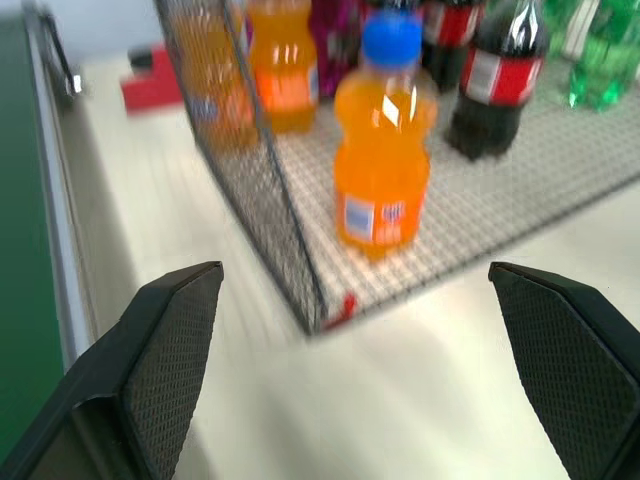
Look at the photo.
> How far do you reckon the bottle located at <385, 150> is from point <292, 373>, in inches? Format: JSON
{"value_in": 5.7}
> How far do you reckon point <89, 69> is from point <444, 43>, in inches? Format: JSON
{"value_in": 17.5}
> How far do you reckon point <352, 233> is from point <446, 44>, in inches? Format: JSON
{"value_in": 8.7}
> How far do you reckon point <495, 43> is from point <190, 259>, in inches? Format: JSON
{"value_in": 11.4}
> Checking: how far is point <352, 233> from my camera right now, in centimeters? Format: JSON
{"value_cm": 28.7}
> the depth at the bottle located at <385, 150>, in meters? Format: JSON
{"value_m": 0.223}
